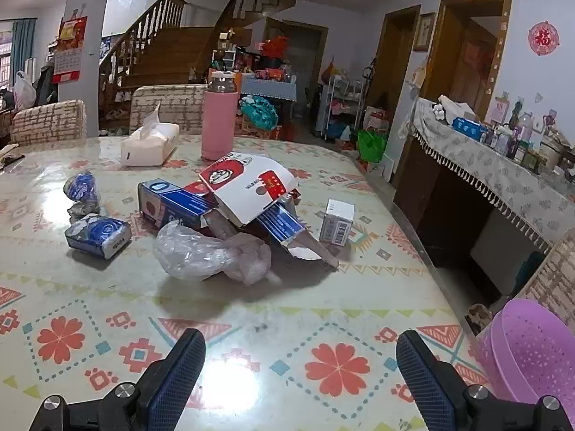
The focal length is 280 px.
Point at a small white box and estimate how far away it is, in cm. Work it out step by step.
Position in the image: (338, 221)
Endpoints: (331, 244), (343, 201)
Apparent size = √((343 − 331)² + (244 − 201)²) = 45 px
Real size ≈ 5.6 cm
Distance from the camera = focal length × real size ÷ apparent size = 280 × 5.6 ÷ 45 = 34.8 cm
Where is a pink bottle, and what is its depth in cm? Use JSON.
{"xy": [219, 124], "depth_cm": 49.8}
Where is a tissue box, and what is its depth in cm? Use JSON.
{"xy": [149, 144], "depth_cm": 45.5}
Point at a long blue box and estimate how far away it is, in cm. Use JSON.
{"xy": [176, 204], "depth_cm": 28.6}
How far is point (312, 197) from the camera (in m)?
0.470
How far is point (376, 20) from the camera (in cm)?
334.4
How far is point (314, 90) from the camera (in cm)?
418.9
